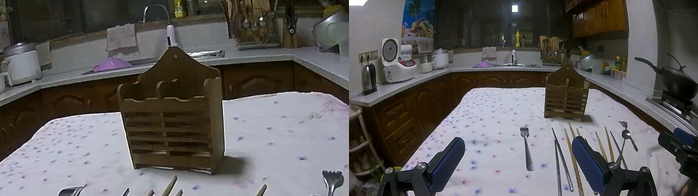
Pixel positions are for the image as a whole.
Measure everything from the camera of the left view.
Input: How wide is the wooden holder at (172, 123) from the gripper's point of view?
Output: 15.9 cm wide.
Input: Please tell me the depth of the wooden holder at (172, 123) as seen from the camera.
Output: 43.5 cm, roughly.
